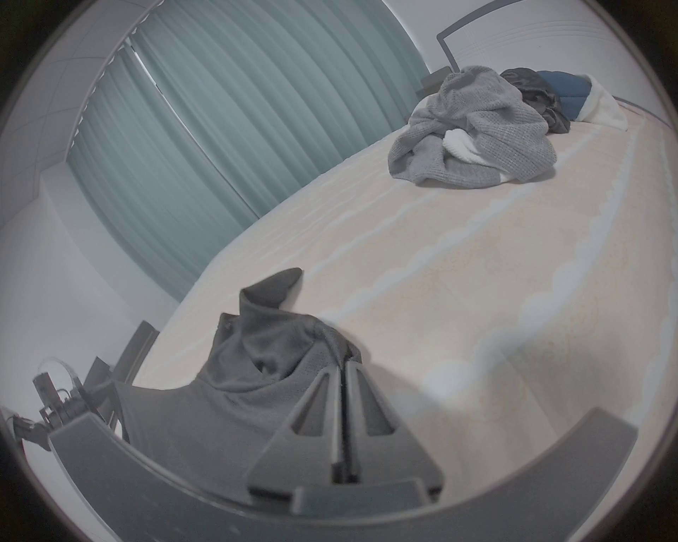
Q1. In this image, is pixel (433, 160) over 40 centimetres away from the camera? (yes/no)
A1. no

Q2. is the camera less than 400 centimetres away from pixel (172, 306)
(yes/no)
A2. yes

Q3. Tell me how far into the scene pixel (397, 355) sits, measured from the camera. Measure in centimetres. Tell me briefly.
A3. Pixel (397, 355) appears at a camera distance of 8.8 centimetres.

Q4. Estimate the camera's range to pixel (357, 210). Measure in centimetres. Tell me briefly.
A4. The depth of pixel (357, 210) is 24.7 centimetres.

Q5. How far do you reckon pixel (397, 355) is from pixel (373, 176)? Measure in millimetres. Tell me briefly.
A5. The direct distance between pixel (397, 355) and pixel (373, 176) works out to 343 millimetres.

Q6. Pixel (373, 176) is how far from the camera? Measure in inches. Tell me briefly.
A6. Pixel (373, 176) appears at a camera distance of 13.3 inches.

